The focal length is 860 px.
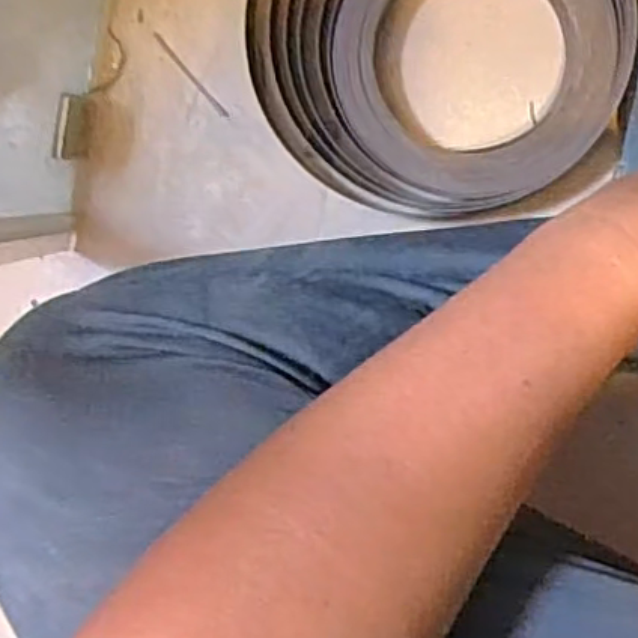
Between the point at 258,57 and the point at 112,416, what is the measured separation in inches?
12.45

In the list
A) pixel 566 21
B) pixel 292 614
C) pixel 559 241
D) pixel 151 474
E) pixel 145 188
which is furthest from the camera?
pixel 145 188

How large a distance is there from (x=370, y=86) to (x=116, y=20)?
191 mm

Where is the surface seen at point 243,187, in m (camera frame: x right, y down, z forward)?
(-0.055, -0.096, 0.612)

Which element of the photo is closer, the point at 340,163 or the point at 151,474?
the point at 151,474

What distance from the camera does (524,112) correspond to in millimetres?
579

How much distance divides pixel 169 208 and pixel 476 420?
38.6 centimetres

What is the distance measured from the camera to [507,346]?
29.0 cm

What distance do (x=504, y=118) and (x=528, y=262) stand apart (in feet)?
1.004

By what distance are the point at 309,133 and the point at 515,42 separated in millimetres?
152

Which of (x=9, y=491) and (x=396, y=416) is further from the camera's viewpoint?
(x=9, y=491)

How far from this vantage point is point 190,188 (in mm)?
614

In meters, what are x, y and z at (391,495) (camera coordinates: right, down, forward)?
(0.023, 0.055, 0.278)

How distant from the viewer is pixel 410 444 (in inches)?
11.19

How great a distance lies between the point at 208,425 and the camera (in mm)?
349

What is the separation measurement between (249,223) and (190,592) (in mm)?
374

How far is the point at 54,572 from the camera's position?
0.339m

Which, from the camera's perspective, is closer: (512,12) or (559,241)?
(559,241)

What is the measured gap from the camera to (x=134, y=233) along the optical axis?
621mm

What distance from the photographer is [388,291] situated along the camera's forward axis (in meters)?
0.401

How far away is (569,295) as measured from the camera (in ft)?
0.956

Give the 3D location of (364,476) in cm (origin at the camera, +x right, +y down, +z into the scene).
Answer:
(1.5, 5.0, 28.2)

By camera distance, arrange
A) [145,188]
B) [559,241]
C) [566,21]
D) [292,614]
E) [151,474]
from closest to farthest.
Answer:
[292,614]
[559,241]
[151,474]
[566,21]
[145,188]
